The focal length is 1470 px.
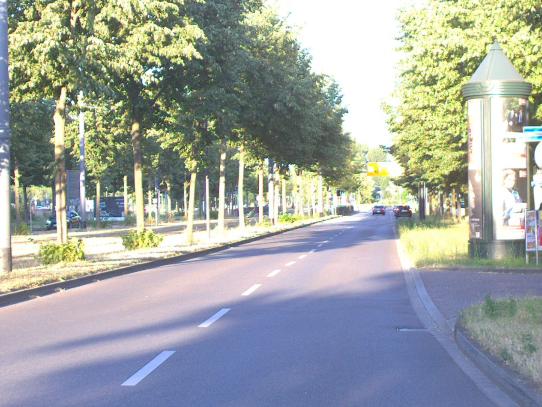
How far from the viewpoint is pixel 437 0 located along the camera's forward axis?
41969mm

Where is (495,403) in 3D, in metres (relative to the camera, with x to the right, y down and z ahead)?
(1.72, 1.52, 11.20)

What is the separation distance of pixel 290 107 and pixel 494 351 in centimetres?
4739

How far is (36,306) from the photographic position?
68.8ft

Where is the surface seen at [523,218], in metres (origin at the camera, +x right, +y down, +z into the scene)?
(6.14, 0.35, 35.69)

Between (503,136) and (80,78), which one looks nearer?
(80,78)

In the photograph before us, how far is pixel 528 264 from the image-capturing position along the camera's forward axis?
31582 mm

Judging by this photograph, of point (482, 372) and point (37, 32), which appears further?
point (37, 32)

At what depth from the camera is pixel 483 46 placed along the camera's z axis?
38429 millimetres

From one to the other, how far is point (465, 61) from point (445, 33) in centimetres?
102

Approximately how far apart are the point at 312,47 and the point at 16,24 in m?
45.9

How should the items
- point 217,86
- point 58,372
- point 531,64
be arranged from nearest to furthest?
point 58,372 < point 531,64 < point 217,86

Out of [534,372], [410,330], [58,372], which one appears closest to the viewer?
[534,372]

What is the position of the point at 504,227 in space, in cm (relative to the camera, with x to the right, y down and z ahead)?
(568, 57, 3564)

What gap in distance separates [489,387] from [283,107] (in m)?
51.0

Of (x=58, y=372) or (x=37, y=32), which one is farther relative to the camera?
(x=37, y=32)

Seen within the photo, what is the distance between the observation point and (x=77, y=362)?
13.9 metres

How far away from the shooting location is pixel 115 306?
21.2m

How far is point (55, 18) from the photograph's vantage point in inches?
1216

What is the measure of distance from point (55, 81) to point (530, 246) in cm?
1232

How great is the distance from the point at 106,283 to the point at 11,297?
591cm

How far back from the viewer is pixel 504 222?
117 ft

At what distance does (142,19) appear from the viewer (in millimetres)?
31220
